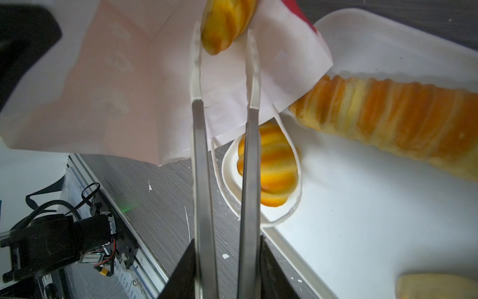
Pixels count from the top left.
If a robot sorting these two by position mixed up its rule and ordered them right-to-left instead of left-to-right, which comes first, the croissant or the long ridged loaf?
The long ridged loaf.
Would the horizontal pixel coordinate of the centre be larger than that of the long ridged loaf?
No.
